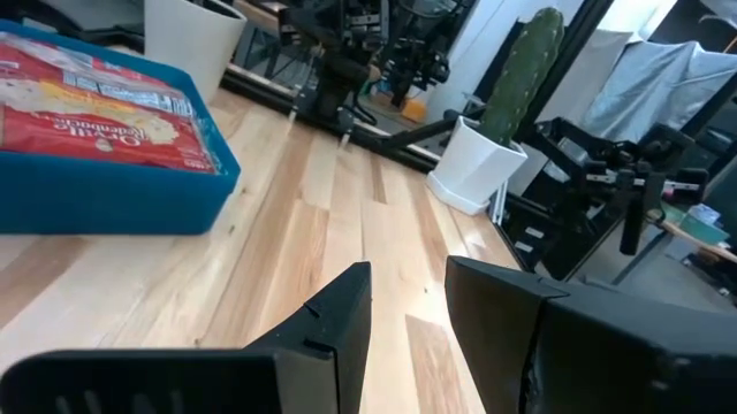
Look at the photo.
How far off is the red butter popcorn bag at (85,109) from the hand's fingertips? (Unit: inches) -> 12.3 in away.
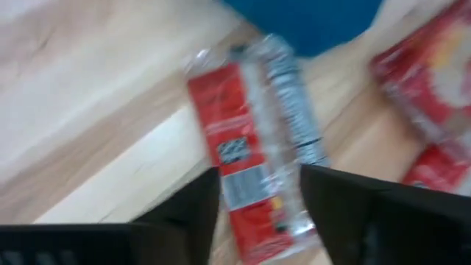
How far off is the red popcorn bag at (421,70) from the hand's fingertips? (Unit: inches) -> 9.3 in away.
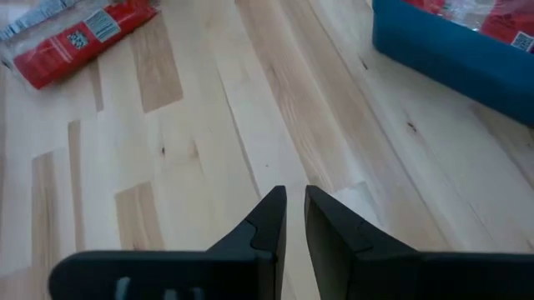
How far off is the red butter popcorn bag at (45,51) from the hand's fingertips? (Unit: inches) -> 14.1 in away.
